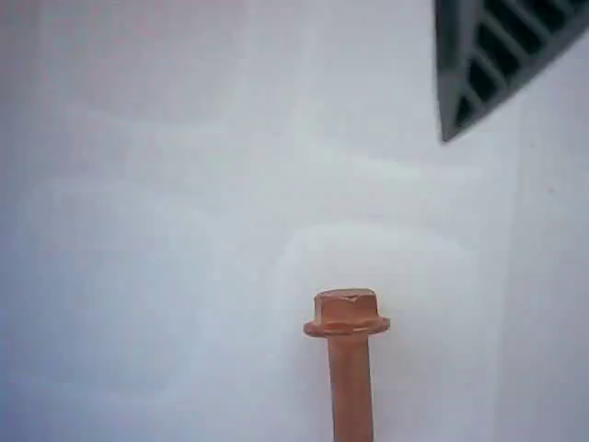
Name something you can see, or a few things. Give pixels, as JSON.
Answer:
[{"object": "bolt", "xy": [347, 369]}]

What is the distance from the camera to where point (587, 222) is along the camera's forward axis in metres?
0.219
